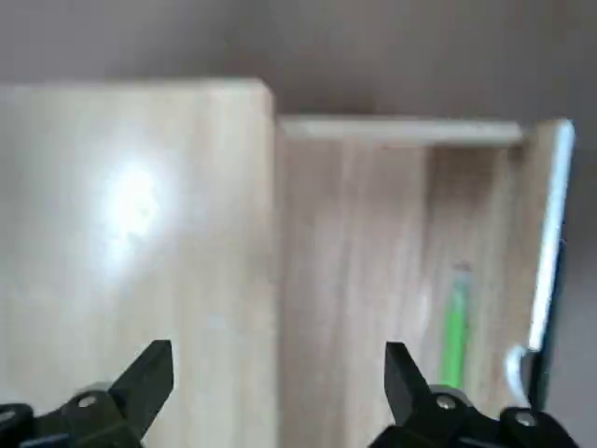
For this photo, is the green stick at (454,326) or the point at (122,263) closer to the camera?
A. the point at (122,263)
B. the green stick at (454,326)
A

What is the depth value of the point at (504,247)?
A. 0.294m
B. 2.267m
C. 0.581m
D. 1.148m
A

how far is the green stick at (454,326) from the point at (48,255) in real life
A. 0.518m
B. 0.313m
B

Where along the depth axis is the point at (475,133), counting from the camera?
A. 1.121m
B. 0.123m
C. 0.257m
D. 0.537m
C

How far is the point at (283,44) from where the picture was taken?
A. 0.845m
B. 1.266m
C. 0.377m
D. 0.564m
C

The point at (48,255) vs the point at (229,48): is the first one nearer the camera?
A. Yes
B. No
A

